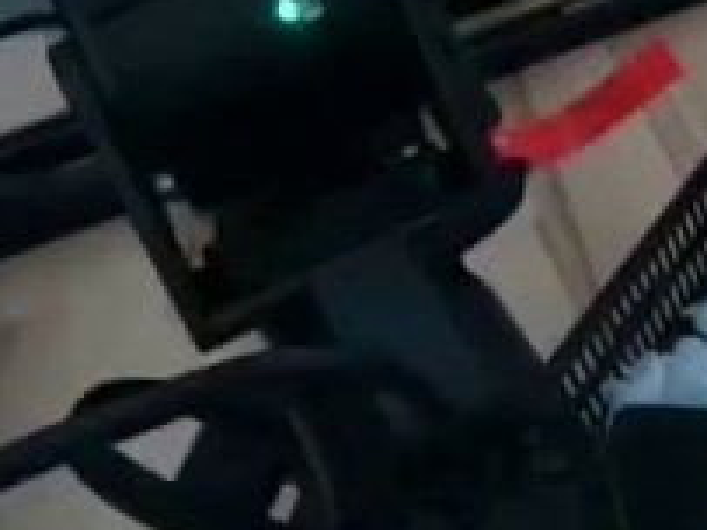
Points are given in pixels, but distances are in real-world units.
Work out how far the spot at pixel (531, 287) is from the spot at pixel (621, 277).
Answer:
Somewhere around 3.1 in.
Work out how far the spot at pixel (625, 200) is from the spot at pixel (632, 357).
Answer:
Somewhere around 4.1 in.
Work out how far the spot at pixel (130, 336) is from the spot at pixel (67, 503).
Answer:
Somewhere around 3.4 in.
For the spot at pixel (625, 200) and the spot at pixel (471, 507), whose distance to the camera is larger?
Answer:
It's the spot at pixel (625, 200).
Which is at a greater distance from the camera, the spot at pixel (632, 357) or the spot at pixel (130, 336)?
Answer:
The spot at pixel (130, 336) sits farther back.
